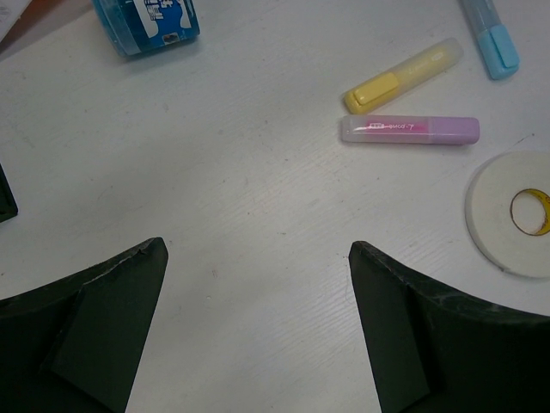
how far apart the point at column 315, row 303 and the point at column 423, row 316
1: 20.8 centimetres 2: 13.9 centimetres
1
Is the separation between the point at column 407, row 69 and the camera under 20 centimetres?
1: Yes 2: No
2
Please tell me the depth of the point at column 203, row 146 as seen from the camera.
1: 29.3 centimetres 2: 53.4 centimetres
1
